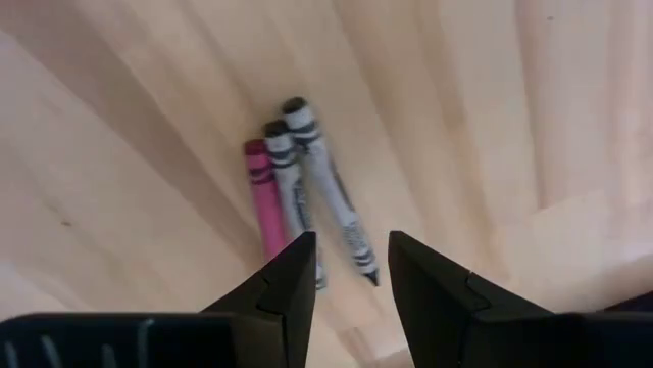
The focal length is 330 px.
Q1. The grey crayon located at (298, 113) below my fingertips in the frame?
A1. No.

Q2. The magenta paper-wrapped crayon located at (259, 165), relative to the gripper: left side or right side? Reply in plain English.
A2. The side of the gripper that the magenta paper-wrapped crayon located at (259, 165) is on is the left.

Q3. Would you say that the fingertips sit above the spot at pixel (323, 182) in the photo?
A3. No.

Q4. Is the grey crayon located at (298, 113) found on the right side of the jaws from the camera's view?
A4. No.

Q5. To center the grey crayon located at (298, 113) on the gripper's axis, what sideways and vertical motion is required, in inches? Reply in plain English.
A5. To line the gripper up with the grey crayon located at (298, 113) in its own frame, it should move 0.7 in left and 1.6 in up.

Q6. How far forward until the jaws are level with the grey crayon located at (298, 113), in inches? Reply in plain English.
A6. In the gripper's forward direction, the gap from the tips to the grey crayon located at (298, 113) measures 0.6 in.

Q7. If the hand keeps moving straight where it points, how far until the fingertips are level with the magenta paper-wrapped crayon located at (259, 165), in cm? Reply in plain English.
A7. The fingertips would come level with the magenta paper-wrapped crayon located at (259, 165) after a forward move of 1.5 cm.

